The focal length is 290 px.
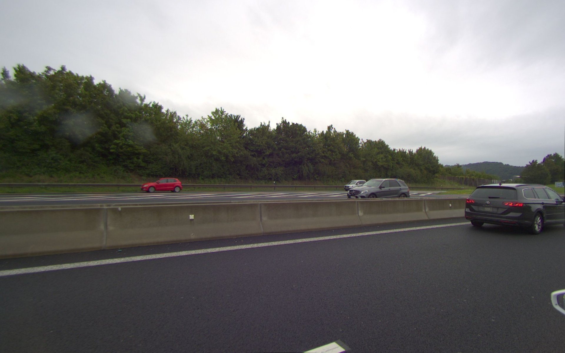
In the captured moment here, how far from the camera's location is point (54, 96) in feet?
101

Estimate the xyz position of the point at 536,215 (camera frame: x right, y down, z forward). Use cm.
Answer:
(750, 105, 865)

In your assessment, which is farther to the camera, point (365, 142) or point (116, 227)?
point (365, 142)

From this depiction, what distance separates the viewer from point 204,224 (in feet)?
22.7

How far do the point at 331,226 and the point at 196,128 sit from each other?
40.7 meters

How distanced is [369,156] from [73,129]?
55.0m

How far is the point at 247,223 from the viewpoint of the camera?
7.39m

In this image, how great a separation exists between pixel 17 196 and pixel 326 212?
19.3 meters

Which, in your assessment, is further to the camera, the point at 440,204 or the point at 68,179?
the point at 68,179

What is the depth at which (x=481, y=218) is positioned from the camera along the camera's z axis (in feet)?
27.6

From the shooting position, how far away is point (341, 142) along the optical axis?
6027cm

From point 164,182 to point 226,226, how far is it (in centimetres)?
2476

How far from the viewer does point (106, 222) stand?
5.95 m

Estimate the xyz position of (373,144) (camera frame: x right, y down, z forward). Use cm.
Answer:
(2129, -789, 6941)

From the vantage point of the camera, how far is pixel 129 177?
33677 millimetres

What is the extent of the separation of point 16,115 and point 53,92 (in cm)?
399

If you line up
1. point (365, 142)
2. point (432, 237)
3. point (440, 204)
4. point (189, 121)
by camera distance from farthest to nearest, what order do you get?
point (365, 142), point (189, 121), point (440, 204), point (432, 237)

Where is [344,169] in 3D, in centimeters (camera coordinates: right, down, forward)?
(1192, -179, 5806)

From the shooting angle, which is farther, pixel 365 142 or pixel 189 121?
pixel 365 142

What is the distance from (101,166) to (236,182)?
15.7 metres

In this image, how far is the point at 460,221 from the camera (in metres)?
9.66

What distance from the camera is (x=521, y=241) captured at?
704 cm

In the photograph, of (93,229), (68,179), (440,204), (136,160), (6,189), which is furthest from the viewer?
(136,160)
